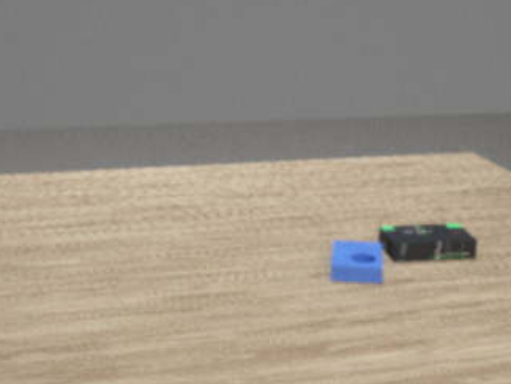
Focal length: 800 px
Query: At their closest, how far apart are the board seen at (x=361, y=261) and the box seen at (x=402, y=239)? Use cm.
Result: 1
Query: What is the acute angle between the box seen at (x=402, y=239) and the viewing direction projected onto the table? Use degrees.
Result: 82
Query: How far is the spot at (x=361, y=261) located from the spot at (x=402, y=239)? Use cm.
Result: 6
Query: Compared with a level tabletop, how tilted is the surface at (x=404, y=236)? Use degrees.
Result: 2
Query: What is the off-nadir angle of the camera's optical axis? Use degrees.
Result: 73
